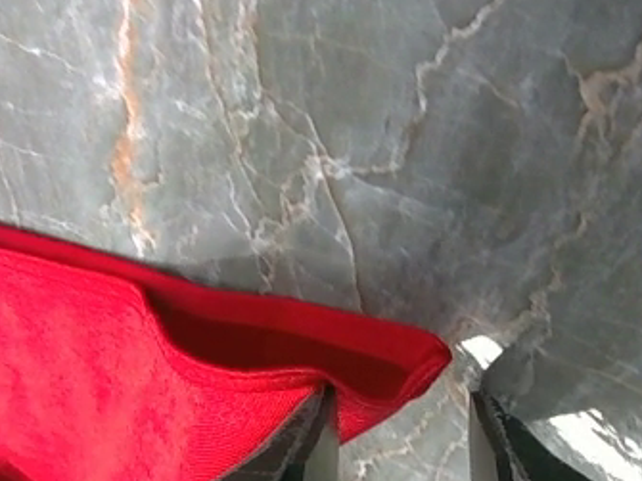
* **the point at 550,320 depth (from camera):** 12.8cm
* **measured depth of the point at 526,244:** 12.3cm
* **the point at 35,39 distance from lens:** 16.8cm
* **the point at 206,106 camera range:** 15.0cm
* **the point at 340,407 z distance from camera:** 15.7cm
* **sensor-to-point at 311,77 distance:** 13.3cm
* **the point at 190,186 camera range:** 16.3cm
